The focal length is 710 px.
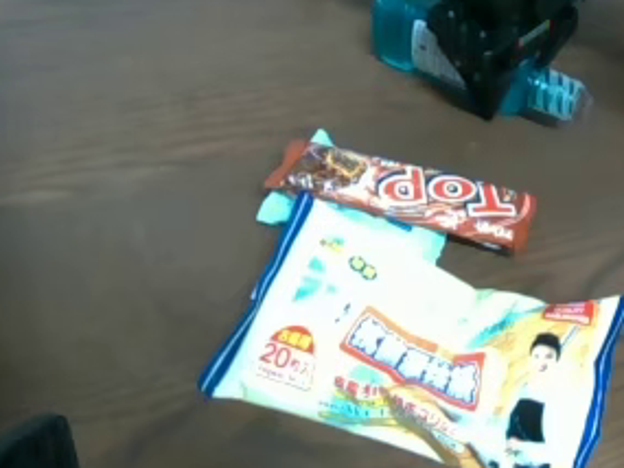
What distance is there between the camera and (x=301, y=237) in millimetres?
448

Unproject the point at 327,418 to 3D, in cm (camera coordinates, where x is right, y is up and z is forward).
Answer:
(1.0, -10.6, 41.7)

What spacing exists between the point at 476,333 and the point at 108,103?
34.8 cm

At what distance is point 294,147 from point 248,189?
45 millimetres

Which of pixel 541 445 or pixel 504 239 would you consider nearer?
pixel 541 445

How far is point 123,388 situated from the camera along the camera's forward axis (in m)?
0.440

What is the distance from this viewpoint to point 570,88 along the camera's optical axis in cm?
52.6

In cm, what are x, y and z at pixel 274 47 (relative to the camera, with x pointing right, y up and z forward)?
(-3.1, 16.2, 61.9)

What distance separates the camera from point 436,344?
1.335 feet

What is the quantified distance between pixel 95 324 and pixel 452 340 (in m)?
0.222

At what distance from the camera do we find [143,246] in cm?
50.0

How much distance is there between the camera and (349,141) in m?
0.548

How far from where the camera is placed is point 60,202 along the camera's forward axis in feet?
1.725

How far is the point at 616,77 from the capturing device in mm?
583

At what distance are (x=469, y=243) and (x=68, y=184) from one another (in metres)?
0.288

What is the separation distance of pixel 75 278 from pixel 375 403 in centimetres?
21.6

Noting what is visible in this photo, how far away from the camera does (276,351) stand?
42.6 cm

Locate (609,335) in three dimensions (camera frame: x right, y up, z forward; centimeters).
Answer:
(17.2, -5.9, 39.3)

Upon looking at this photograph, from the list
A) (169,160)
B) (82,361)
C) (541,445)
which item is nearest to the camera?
(541,445)

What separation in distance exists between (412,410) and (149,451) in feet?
0.488

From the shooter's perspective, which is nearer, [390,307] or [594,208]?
[390,307]

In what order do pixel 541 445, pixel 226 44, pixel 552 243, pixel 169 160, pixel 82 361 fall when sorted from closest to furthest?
pixel 541 445
pixel 82 361
pixel 552 243
pixel 169 160
pixel 226 44

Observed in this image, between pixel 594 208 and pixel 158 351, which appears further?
pixel 594 208
